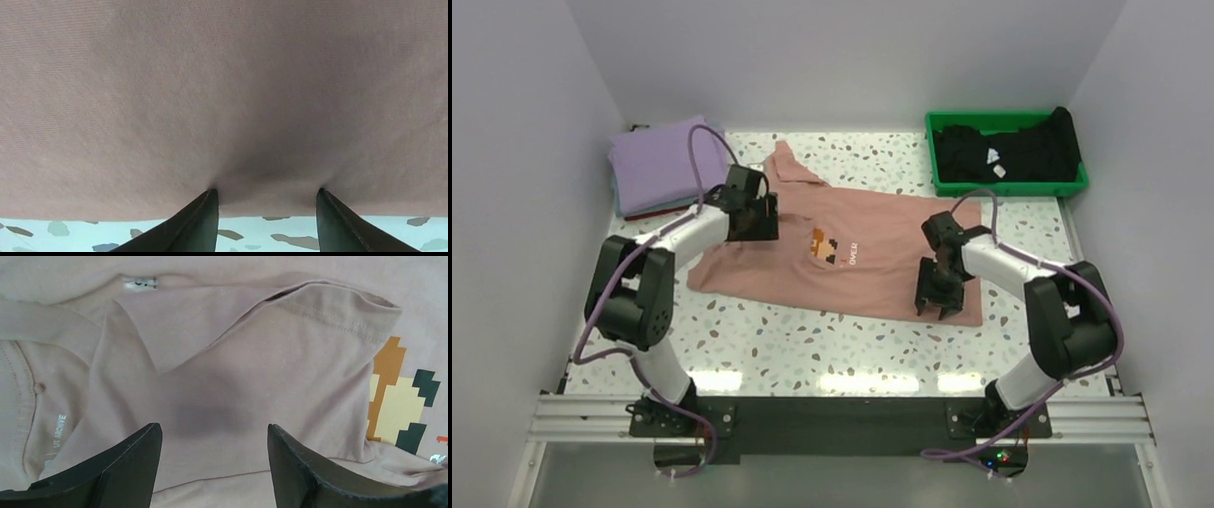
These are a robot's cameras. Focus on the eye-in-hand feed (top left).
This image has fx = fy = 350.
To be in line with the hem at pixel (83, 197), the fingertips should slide 0.08 metres left.
